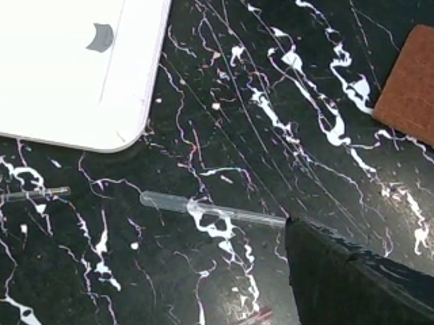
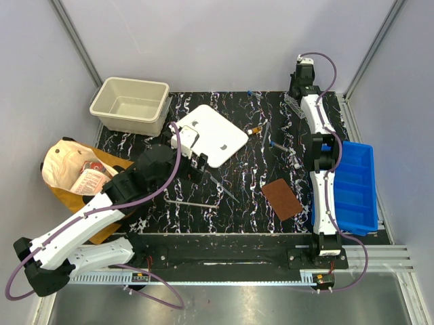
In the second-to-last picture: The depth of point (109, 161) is 43.1 cm.
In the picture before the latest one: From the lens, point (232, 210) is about 42.1 cm away.
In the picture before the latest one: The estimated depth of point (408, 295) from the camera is 9.3 cm.
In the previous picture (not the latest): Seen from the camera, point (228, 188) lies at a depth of 43.3 cm.
